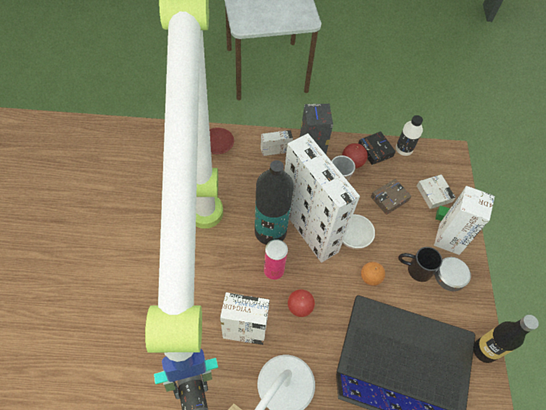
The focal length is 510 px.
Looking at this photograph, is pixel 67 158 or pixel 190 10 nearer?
pixel 190 10

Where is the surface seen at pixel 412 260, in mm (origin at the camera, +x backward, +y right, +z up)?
(-1313, 359, -143)

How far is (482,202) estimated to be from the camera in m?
1.228

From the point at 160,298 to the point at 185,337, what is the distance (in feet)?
0.245

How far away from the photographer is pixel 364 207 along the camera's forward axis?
143.4 centimetres

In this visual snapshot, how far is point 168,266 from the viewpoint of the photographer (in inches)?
31.37

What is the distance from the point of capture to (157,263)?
1320 millimetres

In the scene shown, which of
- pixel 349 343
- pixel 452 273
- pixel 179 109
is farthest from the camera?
pixel 452 273

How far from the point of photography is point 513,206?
8.317 feet

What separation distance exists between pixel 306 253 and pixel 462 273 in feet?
1.321

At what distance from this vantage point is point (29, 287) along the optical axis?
1.271 metres

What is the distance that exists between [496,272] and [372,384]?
142.1 cm

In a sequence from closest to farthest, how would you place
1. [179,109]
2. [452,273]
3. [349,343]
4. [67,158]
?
[179,109] < [349,343] < [452,273] < [67,158]

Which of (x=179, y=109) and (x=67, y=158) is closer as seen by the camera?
(x=179, y=109)

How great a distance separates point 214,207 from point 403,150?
23.22 inches

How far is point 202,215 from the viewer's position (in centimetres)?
135.4

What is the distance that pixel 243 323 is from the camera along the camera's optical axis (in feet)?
3.624

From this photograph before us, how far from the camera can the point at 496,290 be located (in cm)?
230.5

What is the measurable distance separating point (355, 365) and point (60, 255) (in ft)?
2.601

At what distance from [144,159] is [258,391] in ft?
2.377

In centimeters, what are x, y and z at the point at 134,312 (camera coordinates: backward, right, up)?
(-125.3, -34.1, -26.3)

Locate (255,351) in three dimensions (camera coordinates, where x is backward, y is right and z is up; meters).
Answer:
(-1.220, -0.041, -0.349)
